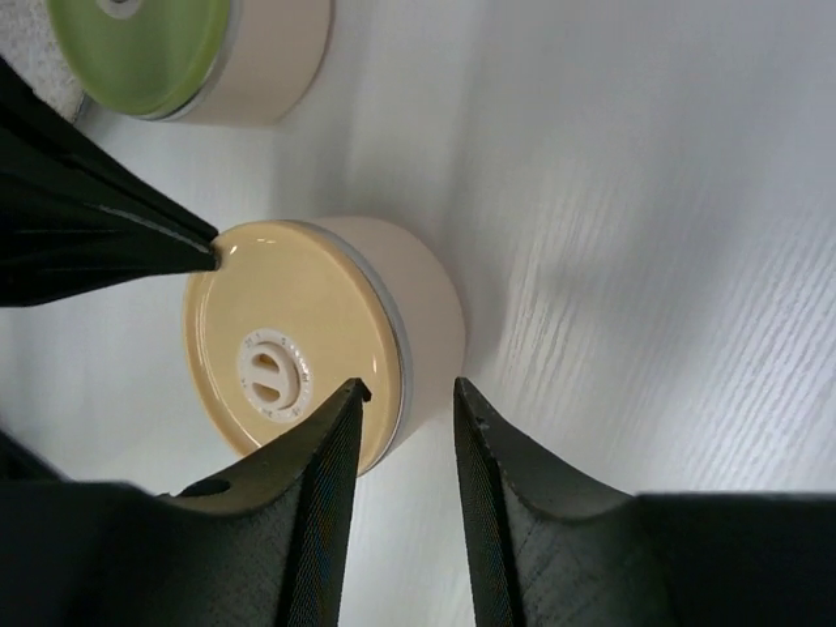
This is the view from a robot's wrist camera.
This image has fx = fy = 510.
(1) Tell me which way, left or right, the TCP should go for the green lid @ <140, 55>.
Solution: left
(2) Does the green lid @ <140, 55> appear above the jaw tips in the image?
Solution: yes
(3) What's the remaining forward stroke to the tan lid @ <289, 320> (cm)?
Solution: ~5.3 centimeters
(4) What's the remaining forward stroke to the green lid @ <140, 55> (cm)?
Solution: ~14.3 centimeters
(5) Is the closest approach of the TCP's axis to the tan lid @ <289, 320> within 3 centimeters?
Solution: no
